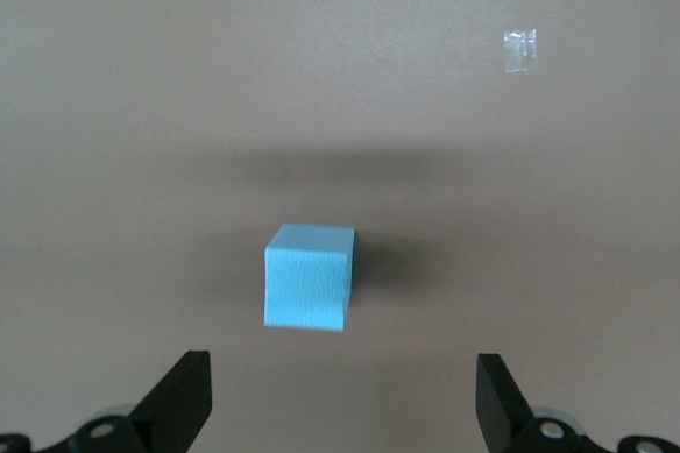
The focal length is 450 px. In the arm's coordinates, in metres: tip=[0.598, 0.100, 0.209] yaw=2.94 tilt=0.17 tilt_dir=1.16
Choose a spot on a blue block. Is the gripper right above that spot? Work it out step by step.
Blue block: pixel (306, 256)
Spot straight below the gripper: (370, 202)
Offset right in the picture: about -0.043 m
Offset up in the picture: about -0.024 m
Picture right, in the arm's axes = (cos(yaw), sin(yaw)) = (cos(2.94), sin(2.94)) = (-0.980, 0.200)
Picture up, in the arm's axes = (-sin(yaw), cos(yaw)) = (-0.200, -0.980)
Move = offset right * picture right + offset up * picture up = -0.043 * (-0.980, 0.200) + (-0.024) * (-0.200, -0.980) = (0.047, 0.015) m
Target = tip + move = (0.598, 0.100) + (0.047, 0.015) = (0.645, 0.115) m
Length of the move = sqrt(0.047^2 + 0.015^2) = 0.049 m
Lined up (within 0.02 m)? 0.049 >= 0.02, so no
